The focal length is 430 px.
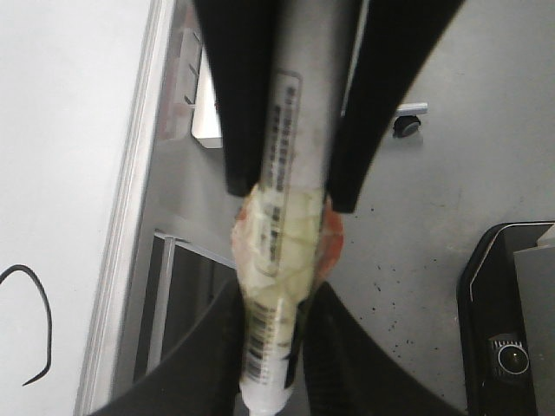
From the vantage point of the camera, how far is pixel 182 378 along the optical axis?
2.72 inches

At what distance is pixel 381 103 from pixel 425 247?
1002 millimetres

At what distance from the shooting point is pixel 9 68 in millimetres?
250

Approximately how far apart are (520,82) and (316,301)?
1.182 metres

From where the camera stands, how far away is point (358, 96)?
2.80 inches

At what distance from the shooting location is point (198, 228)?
1.437 ft

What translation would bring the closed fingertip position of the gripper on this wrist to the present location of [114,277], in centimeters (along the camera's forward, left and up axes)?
(14.8, 10.0, -2.1)

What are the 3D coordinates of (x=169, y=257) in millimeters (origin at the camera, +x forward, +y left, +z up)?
(389, 99, -61)

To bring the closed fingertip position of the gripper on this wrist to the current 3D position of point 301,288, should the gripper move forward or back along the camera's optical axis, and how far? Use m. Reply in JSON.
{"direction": "back", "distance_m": 0.030}

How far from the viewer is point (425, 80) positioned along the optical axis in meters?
1.153

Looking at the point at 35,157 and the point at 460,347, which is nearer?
the point at 35,157

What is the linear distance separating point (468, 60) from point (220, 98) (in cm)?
122.4

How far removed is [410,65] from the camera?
67 millimetres

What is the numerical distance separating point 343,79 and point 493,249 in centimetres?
87.5

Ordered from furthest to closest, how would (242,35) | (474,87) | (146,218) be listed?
(474,87) > (146,218) > (242,35)

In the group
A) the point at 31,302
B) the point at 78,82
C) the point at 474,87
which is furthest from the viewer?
the point at 474,87

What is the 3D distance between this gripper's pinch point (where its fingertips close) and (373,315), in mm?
936

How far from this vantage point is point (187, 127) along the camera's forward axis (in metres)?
0.448

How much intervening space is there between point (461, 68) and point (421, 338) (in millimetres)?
696

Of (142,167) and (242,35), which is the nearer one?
(242,35)

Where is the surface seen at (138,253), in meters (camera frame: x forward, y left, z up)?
(0.283, 0.092, -0.042)

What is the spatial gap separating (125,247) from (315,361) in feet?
0.663

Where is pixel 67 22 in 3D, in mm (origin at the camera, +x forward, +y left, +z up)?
(279, 136, 109)

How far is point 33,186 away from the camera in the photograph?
24.7 centimetres

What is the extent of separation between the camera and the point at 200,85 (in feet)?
1.562

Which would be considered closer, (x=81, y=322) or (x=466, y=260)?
(x=81, y=322)

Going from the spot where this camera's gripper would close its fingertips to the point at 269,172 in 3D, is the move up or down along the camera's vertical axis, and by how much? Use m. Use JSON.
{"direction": "up", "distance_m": 0.036}
